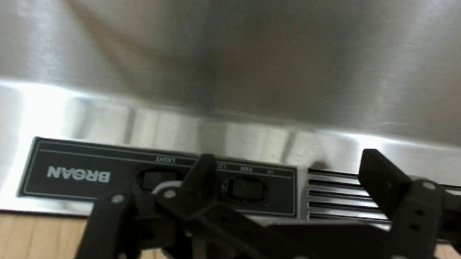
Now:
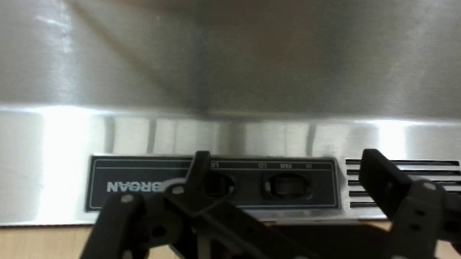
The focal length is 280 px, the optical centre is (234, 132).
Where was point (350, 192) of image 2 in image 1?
[310, 202]
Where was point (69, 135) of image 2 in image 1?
[14, 112]
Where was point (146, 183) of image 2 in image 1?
[93, 172]
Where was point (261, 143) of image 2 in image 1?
[223, 143]
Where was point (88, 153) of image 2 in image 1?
[33, 133]
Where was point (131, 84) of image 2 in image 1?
[89, 63]
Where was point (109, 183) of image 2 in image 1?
[51, 167]
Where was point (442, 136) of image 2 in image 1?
[404, 155]
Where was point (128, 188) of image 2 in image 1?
[71, 175]
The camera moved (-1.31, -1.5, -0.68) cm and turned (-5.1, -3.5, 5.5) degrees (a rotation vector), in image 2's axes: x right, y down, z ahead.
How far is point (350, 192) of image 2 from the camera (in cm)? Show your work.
Same point in image 1: (310, 202)
Lens distortion: small
Corrected for the turn = (310, 202) rotated by (5.1, 3.5, -5.5) degrees = (332, 169)
Disparity in y = 169 - 192 = -23 px
Pixels from centre = 169 - 132 = 37 px
Depth = (focal length · move down - pixels from centre · move ahead) / disparity = (280 · (-1.5) - 37 · (-0.68)) / (-23) = (-420 - (-25.16)) / (-23) = -394.84 / (-23) = 17.2 cm
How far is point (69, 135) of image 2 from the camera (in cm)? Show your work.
Same point in image 1: (14, 112)
Lens distortion: small
Corrected for the turn = (14, 112) rotated by (5.1, 3.5, -5.5) degrees = (37, 108)
Disparity in x = 37 - 69 = -32 px
Pixels from centre = 37 - 234 = -197 px
Depth = (focal length · move right - pixels from centre · move ahead) / disparity = (280 · (-1.31) - (-197) · (-0.68)) / (-32) = (-366.8 - 133.96) / (-32) = -500.76 / (-32) = 15.6 cm
